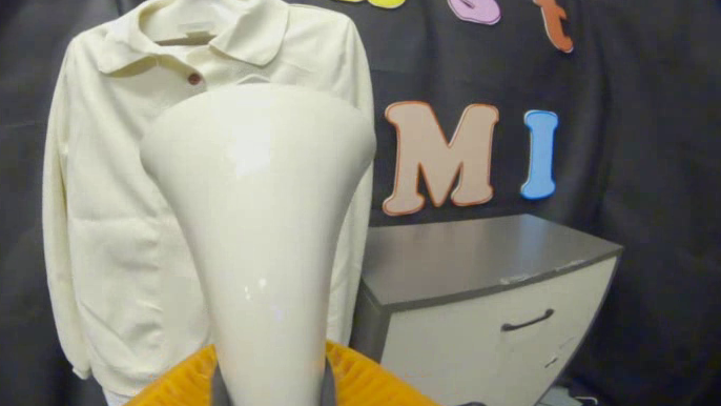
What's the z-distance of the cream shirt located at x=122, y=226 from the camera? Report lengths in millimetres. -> roughly 301 mm
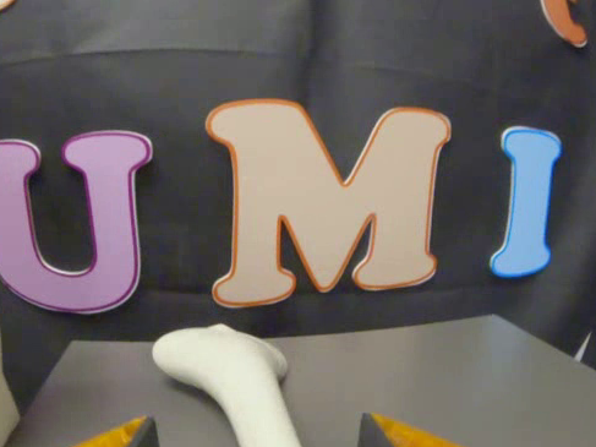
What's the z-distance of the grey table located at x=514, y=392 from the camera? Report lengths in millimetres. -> roughly 345 mm
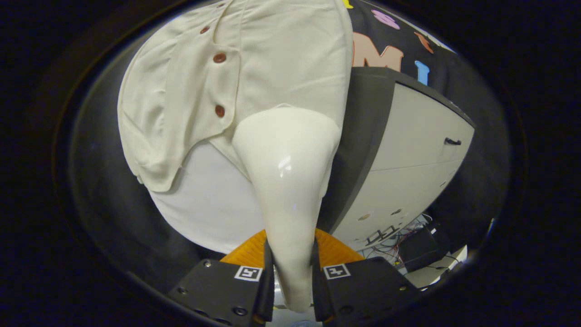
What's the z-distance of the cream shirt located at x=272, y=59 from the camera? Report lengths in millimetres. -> roughly 100 mm
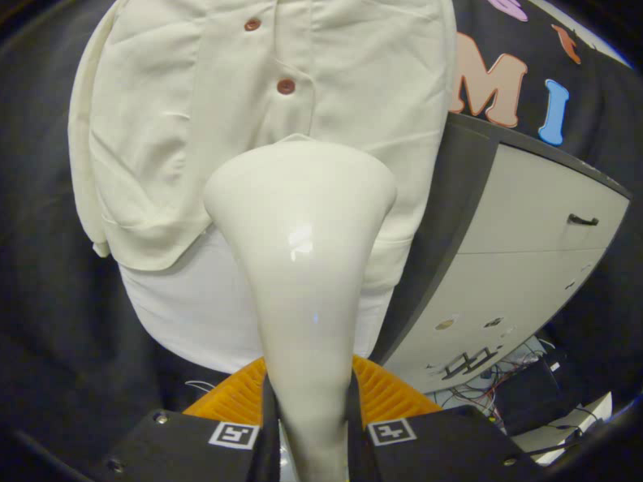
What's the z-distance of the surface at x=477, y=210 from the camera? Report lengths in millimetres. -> roughly 225 mm
